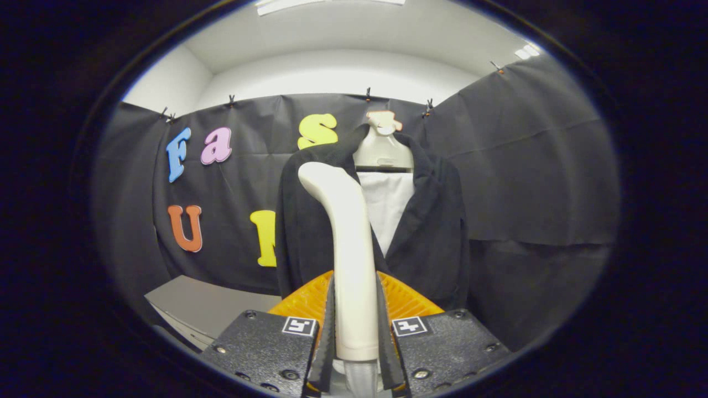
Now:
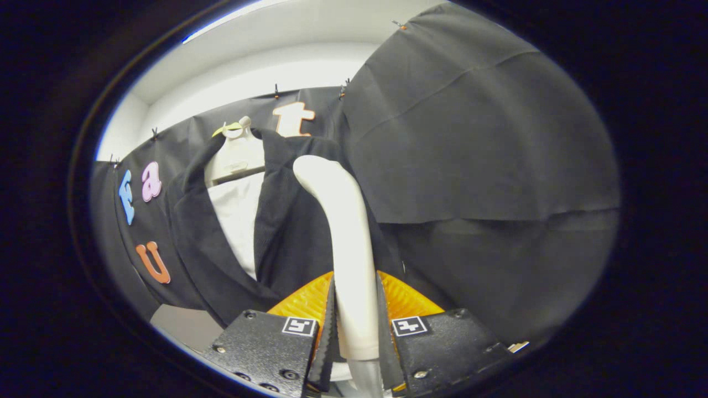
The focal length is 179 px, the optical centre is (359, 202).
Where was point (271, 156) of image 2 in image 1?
[421, 162]
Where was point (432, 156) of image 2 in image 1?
[505, 189]
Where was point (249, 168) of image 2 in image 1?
[396, 166]
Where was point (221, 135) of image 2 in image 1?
[367, 127]
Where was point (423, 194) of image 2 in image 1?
[491, 217]
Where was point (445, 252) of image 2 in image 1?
[492, 267]
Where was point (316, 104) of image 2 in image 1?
[402, 117]
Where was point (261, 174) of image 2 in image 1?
[409, 175]
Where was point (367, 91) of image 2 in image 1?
[458, 120]
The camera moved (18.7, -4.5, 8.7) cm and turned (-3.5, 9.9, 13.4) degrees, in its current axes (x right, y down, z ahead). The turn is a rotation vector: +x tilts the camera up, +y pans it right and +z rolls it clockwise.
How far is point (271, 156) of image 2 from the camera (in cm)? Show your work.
In image 1: (421, 162)
Lens distortion: too large to triangulate
Depth by eye ~ 26.0 cm
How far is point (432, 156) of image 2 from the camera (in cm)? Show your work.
In image 1: (505, 189)
Lens distortion: too large to triangulate
Depth by eye ~ 42.2 cm
